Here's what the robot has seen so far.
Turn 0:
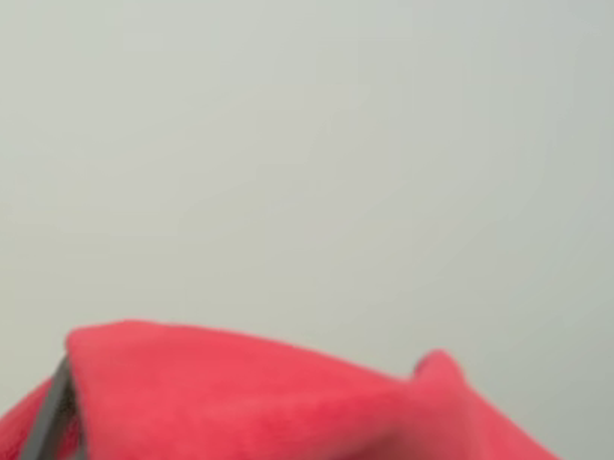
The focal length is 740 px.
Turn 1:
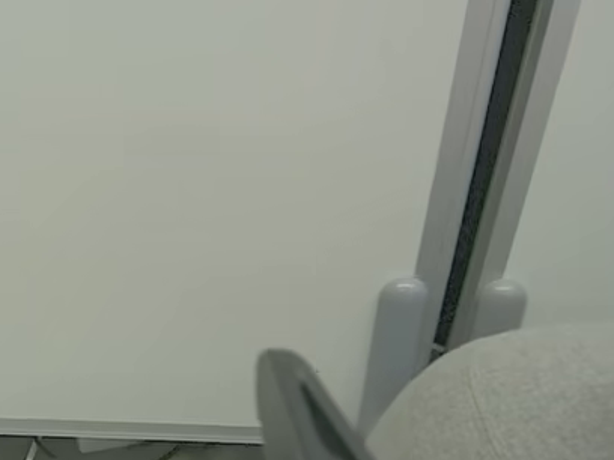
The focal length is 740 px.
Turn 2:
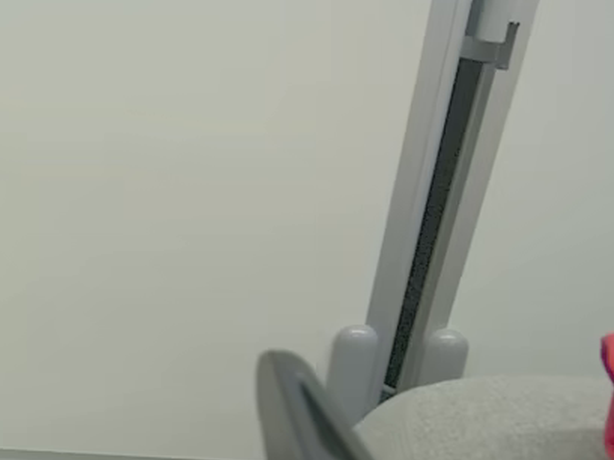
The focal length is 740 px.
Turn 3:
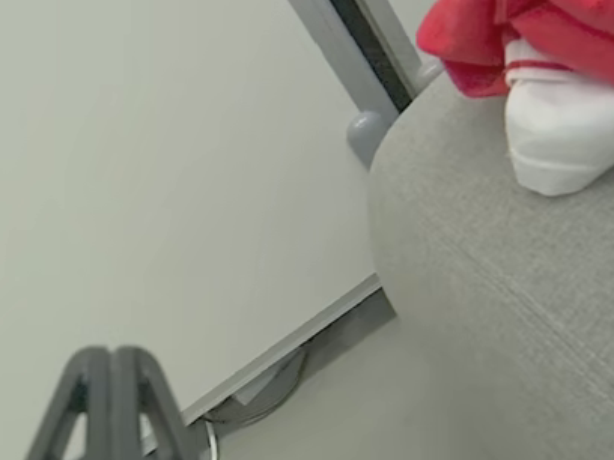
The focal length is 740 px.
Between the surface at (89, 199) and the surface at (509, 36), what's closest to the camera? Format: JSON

{"estimate": "surface at (509, 36)"}

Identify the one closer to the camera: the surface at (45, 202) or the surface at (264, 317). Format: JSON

{"estimate": "surface at (45, 202)"}

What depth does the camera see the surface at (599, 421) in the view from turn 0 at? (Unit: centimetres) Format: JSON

{"estimate_cm": 68.5}

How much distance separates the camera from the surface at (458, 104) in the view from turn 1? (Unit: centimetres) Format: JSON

{"estimate_cm": 61.2}

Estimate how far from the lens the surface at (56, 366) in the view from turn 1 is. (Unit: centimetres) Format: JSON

{"estimate_cm": 64.6}

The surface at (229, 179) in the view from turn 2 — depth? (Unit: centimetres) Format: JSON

{"estimate_cm": 62.6}

